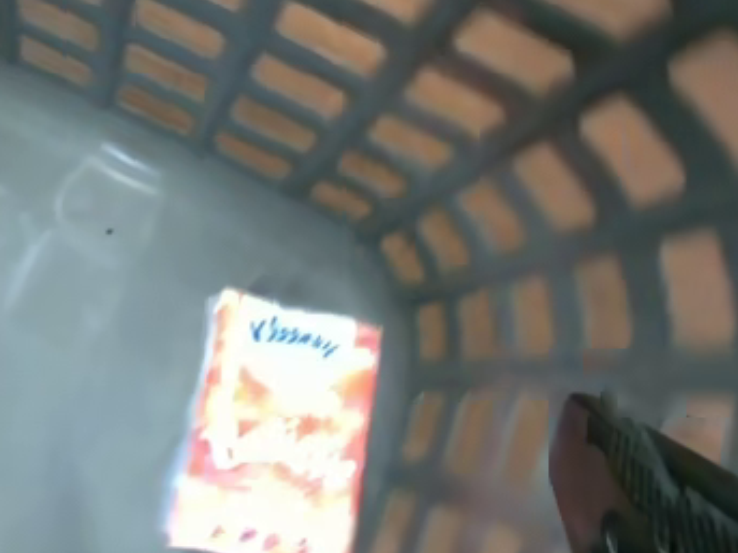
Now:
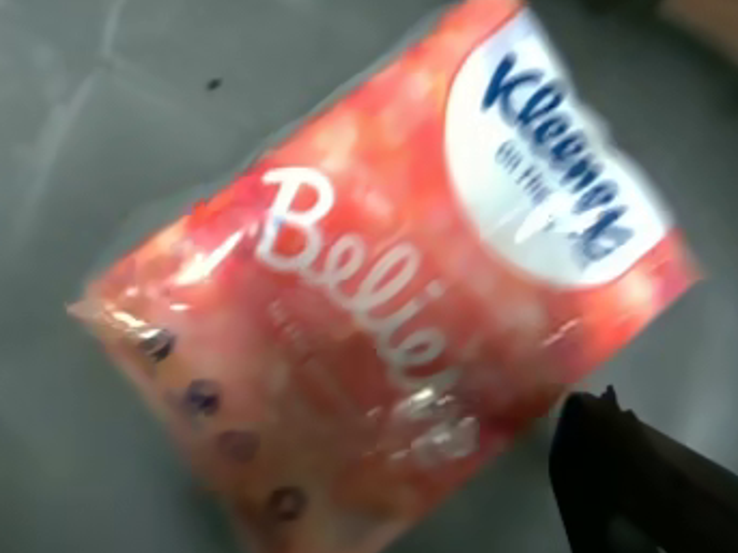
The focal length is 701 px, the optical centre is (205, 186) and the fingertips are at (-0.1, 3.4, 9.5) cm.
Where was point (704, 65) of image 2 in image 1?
[338, 222]
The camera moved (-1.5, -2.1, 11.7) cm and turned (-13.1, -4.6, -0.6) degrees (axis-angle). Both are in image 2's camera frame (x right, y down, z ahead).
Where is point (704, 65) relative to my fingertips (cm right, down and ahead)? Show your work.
In image 1: (338, 222)
Lens distortion: small
Corrected for the turn = (338, 222) rotated by (13.1, 4.6, 0.6) degrees = (400, 61)
Parallax in x = 400 - 704 = -304 px
Pixels from centre = 400 - 205 = 195 px
Depth = (focal length × move right - pixels from centre × move ahead) / parallax = (701 × (-1.5) - 195 × 11.7) / (-304) = (-1051.5 - 2281.5) / (-304) = -3333 / (-304) = 11.0 cm
Right of the camera ≈ 8.0 cm
Down from the camera ≈ -1.9 cm
Offset = (right, down, depth) - fingertips = (8.0, -1.9, 11.0) - (-0.1, 3.4, 9.5) = (8.1, -5.3, 1.5) cm
If I closed now, would that point be between the fingertips? no
